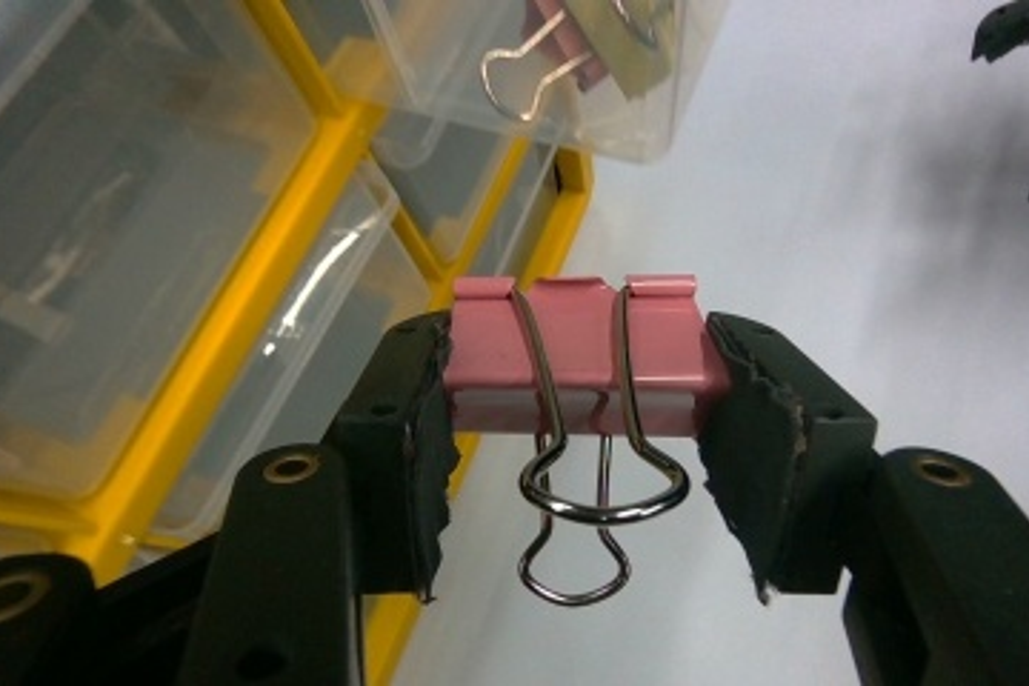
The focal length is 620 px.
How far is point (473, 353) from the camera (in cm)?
8.7
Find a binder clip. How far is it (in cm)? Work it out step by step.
Position in the image: (610, 35)
Edges: (481, 61), (673, 61)
Span in the image = 673 - 481 = 192 px
Real span ≈ 4.1 cm
Depth = focal length × real span / span in the image = 620 × 4.1 / 192 = 13.2 cm
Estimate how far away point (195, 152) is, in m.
0.140
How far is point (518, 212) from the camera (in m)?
0.295
